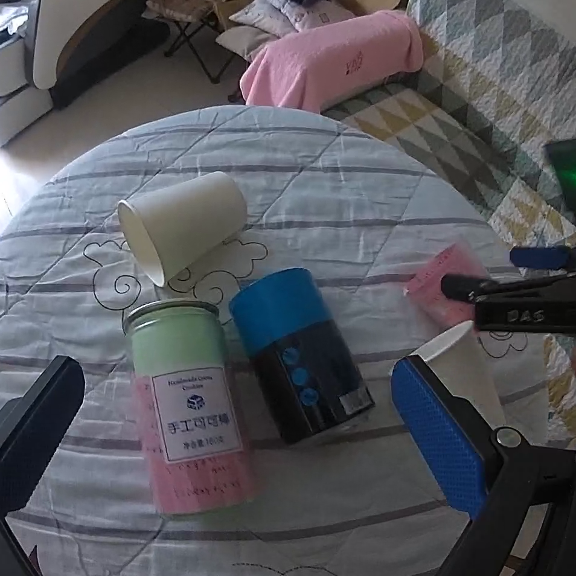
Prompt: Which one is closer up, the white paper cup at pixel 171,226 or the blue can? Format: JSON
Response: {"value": "blue can"}

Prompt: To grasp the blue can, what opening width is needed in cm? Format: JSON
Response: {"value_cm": 5.9}

